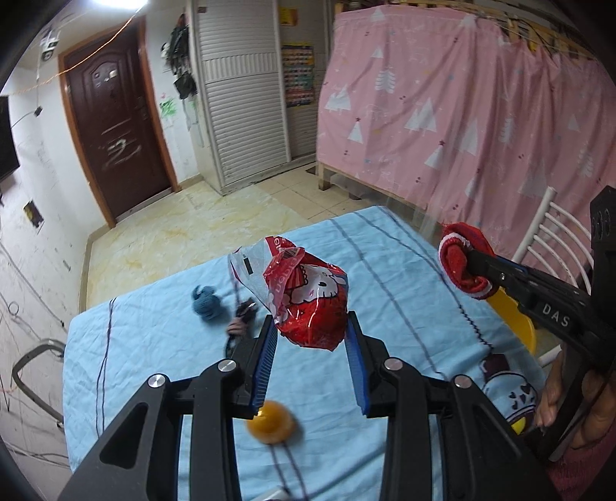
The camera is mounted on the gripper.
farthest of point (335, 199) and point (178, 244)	point (335, 199)
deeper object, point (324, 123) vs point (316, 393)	point (324, 123)
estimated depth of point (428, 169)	114 centimeters
